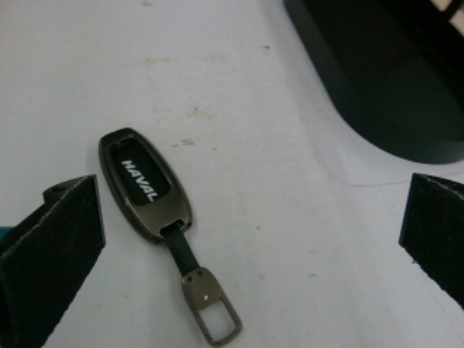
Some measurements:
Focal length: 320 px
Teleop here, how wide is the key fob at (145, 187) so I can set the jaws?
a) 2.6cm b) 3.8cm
b
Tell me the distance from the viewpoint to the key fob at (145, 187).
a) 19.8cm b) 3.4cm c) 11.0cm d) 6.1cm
a
